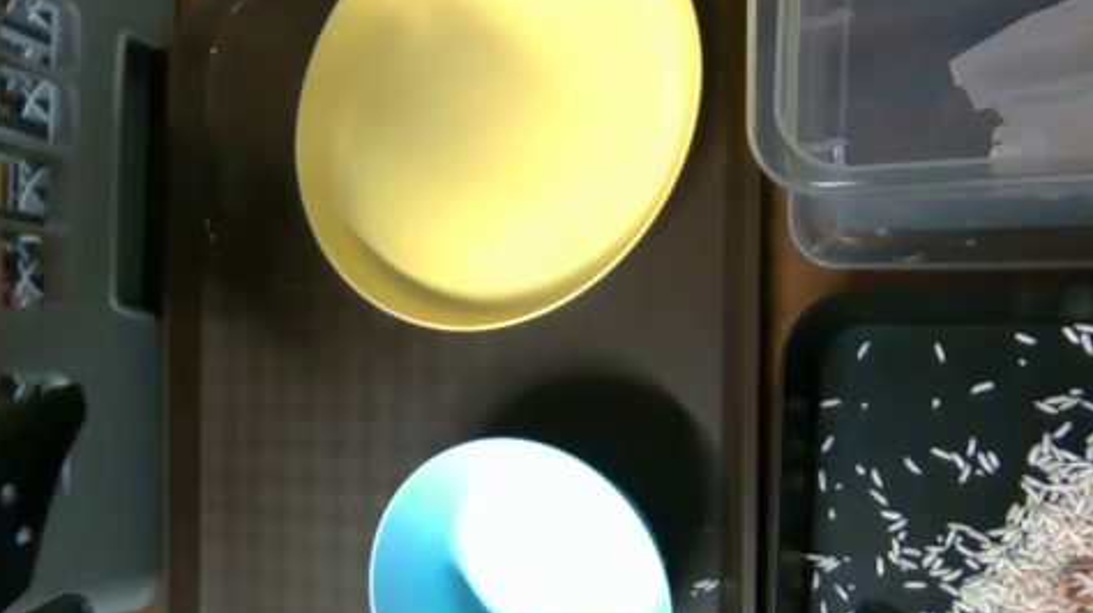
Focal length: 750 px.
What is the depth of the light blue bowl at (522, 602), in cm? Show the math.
Actual size ≈ 11.7 cm
Edge pixels: (372, 602), (669, 602)
Apparent size = 669 - 372 = 297 px
Distance = focal length · actual size / apparent size = 750 · 11.7 / 297 = 29.5 cm
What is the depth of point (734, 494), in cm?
28.1
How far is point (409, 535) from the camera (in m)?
0.309
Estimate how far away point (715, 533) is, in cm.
28.5
